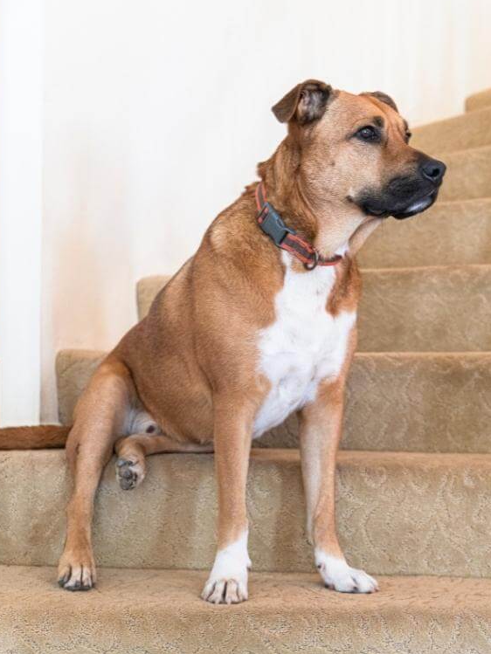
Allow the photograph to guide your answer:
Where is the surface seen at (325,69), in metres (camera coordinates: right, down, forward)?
(0.29, -0.93, 3.44)

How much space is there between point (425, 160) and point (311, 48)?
1.87m

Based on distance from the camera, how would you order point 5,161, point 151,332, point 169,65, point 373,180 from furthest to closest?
point 169,65, point 5,161, point 151,332, point 373,180

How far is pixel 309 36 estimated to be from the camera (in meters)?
3.38

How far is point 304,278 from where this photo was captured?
66.1 inches

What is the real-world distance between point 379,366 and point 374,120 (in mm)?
549

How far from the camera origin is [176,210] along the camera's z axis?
2.88m

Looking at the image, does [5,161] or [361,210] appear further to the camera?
[5,161]

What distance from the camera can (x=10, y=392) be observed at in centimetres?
235

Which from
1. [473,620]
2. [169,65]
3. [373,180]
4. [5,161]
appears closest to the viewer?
[473,620]

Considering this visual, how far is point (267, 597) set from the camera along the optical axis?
1.53 m

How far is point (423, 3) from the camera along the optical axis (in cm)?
409

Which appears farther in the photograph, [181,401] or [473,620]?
[181,401]

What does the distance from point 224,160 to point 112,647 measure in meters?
1.95

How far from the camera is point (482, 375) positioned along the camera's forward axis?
77.3 inches

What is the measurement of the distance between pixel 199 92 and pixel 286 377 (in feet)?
4.95

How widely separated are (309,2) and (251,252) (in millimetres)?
1976

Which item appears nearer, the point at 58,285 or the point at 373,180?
the point at 373,180

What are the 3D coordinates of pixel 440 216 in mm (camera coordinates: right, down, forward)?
(533, -300, 2581)

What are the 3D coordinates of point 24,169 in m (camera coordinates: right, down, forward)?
(-0.54, -0.38, 2.33)

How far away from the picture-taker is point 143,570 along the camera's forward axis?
5.76ft

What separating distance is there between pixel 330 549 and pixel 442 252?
3.89 ft

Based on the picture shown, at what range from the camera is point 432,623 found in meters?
1.41
